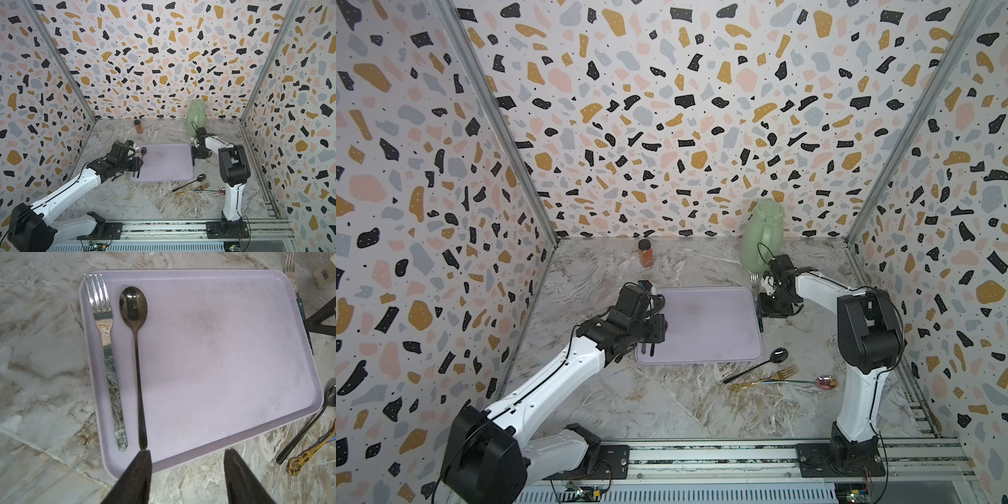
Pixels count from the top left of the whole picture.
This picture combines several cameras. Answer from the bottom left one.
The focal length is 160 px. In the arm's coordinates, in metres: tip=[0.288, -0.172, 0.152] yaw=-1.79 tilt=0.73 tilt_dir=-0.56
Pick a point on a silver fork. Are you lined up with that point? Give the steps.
Silver fork: pixel (108, 356)
Where the gripper would land if lowered straight down: (162, 424)
Gap right in the image ≈ -0.075 m
Gap up in the image ≈ 0.084 m
Image right, in the arm's axes = (cos(yaw), sin(yaw)) = (cos(-1.79), sin(-1.79)) = (-0.217, -0.976)
Image up, in the arm's axes = (-sin(yaw), cos(yaw)) = (0.976, -0.217)
Move = gap right · image right + gap up · image up = -0.075 · (-0.217, -0.976) + 0.084 · (0.976, -0.217) = (0.098, 0.055) m
New position = tip + move = (0.288, -0.172) + (0.098, 0.055) = (0.386, -0.117) m
Length of the move = √(0.098² + 0.055²) = 0.112 m
Lined up (within 0.02 m)? 0.112 ≥ 0.02, so no
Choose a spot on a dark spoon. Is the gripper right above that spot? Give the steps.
Dark spoon: pixel (137, 356)
Where the gripper would land if lowered straight down: (162, 424)
Gap right in the image ≈ -0.039 m
Gap up in the image ≈ 0.087 m
Image right, in the arm's axes = (cos(yaw), sin(yaw)) = (cos(-1.79), sin(-1.79)) = (-0.217, -0.976)
Image up, in the arm's axes = (-sin(yaw), cos(yaw)) = (0.976, -0.217)
Move = gap right · image right + gap up · image up = -0.039 · (-0.217, -0.976) + 0.087 · (0.976, -0.217) = (0.093, 0.019) m
New position = tip + move = (0.288, -0.172) + (0.093, 0.019) = (0.381, -0.153) m
Length of the move = √(0.093² + 0.019²) = 0.095 m
Lined up (within 0.02 m)? 0.095 ≥ 0.02, so no
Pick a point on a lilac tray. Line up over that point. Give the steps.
Lilac tray: pixel (223, 354)
Where the gripper would land if lowered straight down: (162, 424)
Gap right in the image ≈ 0.095 m
Gap up in the image ≈ 0.100 m
Image right, in the arm's axes = (cos(yaw), sin(yaw)) = (cos(-1.79), sin(-1.79)) = (-0.217, -0.976)
Image up, in the arm's axes = (-sin(yaw), cos(yaw)) = (0.976, -0.217)
Move = gap right · image right + gap up · image up = 0.095 · (-0.217, -0.976) + 0.100 · (0.976, -0.217) = (0.077, -0.114) m
New position = tip + move = (0.288, -0.172) + (0.077, -0.114) = (0.365, -0.286) m
Length of the move = √(0.077² + (-0.114)²) = 0.138 m
Already lined up (within 0.02 m)? 0.138 ≥ 0.02, so no
